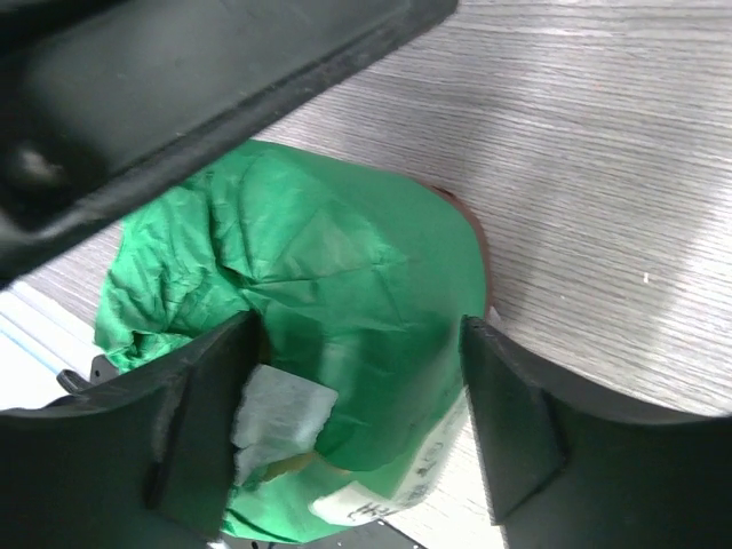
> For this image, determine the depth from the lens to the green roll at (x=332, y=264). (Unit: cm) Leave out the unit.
11.8
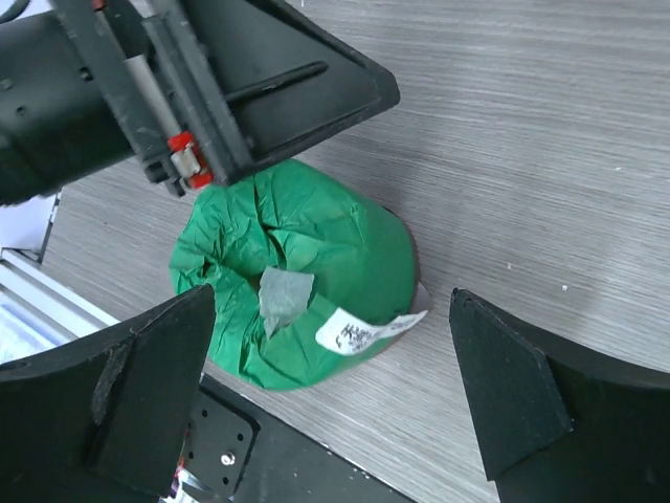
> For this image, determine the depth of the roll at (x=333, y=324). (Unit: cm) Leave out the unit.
17.6
